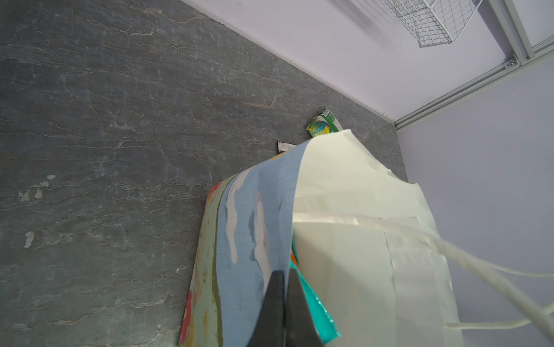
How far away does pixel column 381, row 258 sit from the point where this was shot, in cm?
approx. 22.0 cm
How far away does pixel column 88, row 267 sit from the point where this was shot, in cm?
approx. 23.7 cm
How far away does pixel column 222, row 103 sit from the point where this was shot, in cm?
approx. 41.0 cm
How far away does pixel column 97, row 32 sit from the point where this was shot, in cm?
approx. 32.1 cm
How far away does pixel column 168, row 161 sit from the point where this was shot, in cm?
approx. 32.0 cm
